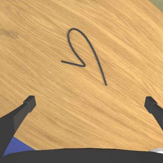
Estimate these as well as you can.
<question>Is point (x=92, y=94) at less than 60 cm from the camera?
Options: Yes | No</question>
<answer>Yes</answer>
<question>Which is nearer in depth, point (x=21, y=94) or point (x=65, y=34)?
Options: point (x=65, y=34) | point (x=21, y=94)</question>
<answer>point (x=65, y=34)</answer>
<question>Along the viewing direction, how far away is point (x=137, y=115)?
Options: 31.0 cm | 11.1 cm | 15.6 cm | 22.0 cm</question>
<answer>31.0 cm</answer>
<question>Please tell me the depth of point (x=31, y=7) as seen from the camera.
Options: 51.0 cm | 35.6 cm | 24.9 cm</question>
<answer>24.9 cm</answer>
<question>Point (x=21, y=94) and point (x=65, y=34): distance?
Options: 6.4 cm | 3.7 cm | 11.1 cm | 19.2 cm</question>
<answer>19.2 cm</answer>
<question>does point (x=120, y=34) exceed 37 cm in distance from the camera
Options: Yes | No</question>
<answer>No</answer>
